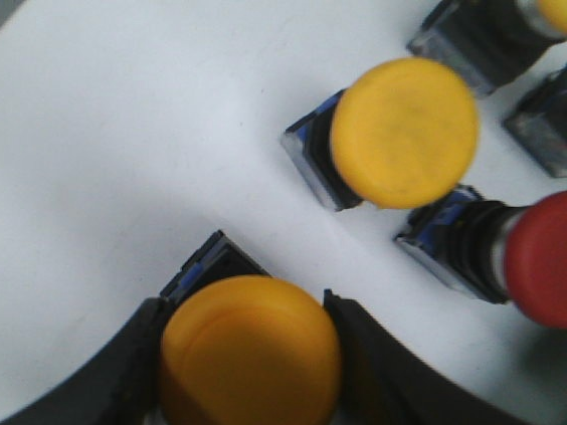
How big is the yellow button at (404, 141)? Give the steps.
Real size ~ 3.6 cm
Endpoints: (404, 59), (404, 207)
Apparent size = 207 - 59 = 148 px
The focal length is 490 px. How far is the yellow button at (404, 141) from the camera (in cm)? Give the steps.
Distance = focal length * real size / apparent size = 490 * 3.6 / 148 = 11.9 cm
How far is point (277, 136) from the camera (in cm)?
19.6
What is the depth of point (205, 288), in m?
0.11
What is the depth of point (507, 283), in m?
0.13
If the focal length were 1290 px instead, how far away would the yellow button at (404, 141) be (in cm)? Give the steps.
Distance = focal length * real size / apparent size = 1290 * 3.6 / 148 = 31.4 cm
